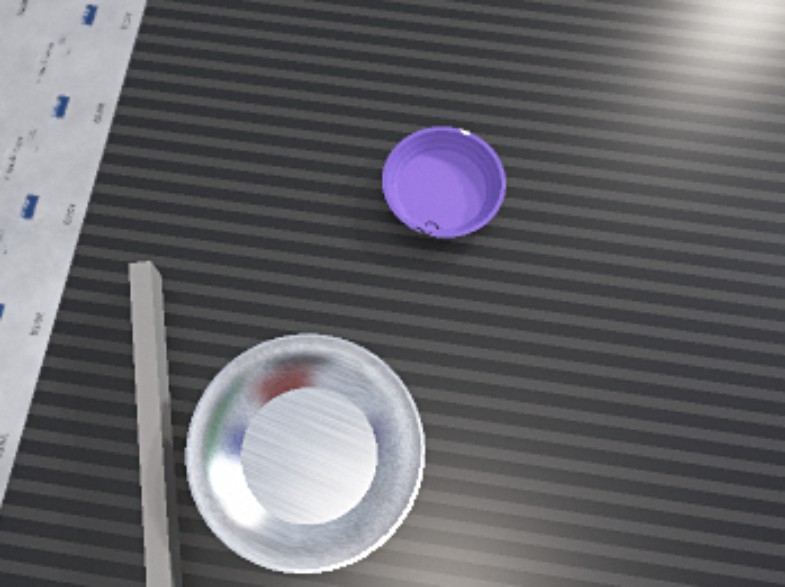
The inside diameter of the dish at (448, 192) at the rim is 5 cm.
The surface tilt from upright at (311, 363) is 48 deg.
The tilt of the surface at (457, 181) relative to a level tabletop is 0 deg.
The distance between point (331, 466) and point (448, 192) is 13 cm.
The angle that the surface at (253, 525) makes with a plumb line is 51 deg.
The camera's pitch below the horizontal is 69 deg.
